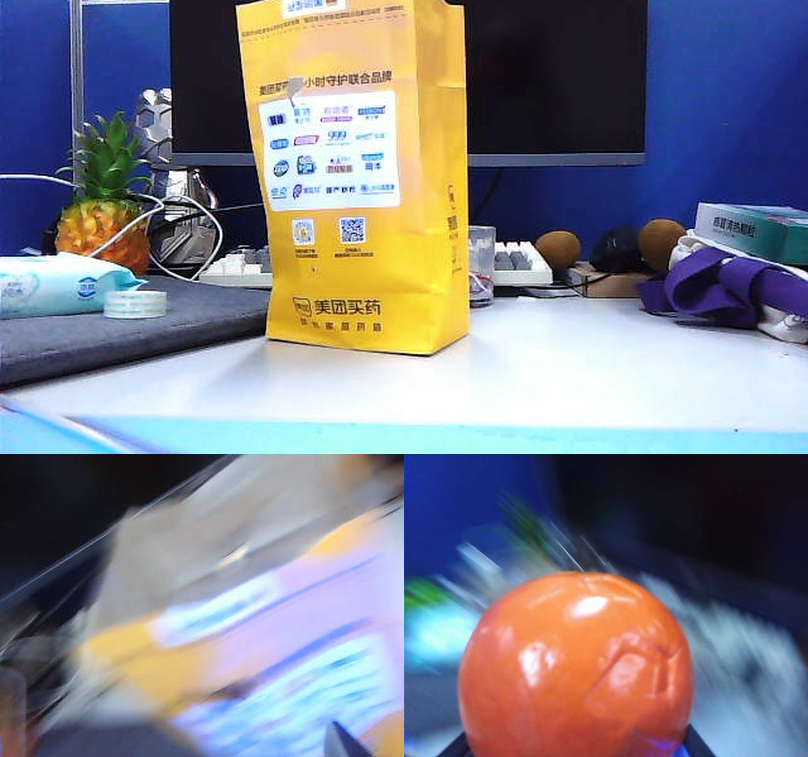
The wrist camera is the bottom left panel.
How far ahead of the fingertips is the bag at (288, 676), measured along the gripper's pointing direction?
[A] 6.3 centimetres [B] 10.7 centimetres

B

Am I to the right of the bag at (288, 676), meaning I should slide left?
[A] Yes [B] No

B

